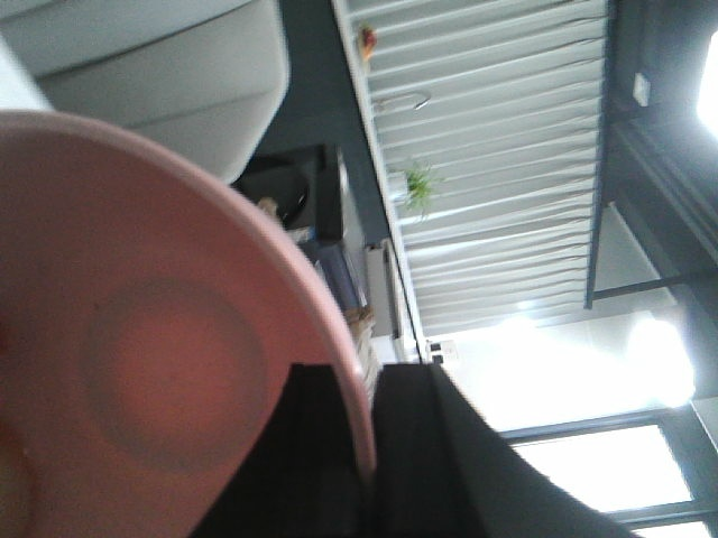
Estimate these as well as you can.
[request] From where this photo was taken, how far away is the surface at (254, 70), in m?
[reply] 1.084 meters
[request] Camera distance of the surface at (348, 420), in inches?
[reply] 3.7 inches
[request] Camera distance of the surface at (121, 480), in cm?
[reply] 17.0 centimeters
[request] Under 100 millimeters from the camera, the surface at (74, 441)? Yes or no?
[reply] no
